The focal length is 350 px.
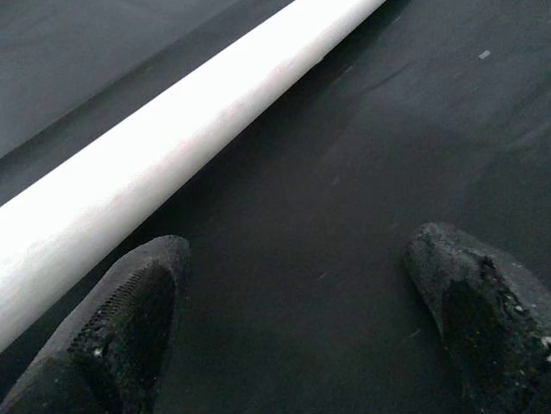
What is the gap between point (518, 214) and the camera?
0.361 ft

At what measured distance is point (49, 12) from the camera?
265 mm

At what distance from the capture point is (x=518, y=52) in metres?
0.146

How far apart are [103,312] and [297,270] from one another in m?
0.064

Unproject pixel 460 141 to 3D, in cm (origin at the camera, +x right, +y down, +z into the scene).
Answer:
(6.9, -2.4, 13.0)

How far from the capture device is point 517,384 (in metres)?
0.062

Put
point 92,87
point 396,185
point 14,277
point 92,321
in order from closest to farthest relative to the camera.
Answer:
1. point 92,321
2. point 14,277
3. point 396,185
4. point 92,87

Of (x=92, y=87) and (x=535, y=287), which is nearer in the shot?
(x=535, y=287)

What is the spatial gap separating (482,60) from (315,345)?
0.136 meters

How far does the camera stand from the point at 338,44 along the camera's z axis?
0.164 metres

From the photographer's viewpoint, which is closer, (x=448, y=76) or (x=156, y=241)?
(x=156, y=241)

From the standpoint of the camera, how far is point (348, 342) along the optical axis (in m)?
0.100

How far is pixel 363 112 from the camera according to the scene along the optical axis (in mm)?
143

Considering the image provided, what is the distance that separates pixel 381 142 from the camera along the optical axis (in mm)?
138

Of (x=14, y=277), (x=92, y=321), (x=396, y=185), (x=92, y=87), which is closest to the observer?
(x=92, y=321)

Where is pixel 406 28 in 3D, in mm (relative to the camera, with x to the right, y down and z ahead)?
(64, -87, 170)

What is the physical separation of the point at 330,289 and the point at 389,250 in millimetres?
23

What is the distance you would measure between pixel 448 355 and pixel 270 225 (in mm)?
66

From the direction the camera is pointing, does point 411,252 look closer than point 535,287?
No

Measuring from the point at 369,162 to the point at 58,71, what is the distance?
194mm

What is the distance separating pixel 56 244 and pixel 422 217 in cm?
11.1

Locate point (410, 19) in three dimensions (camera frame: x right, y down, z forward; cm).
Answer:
(6.7, -9.3, 17.3)

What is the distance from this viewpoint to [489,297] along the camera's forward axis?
6.7cm
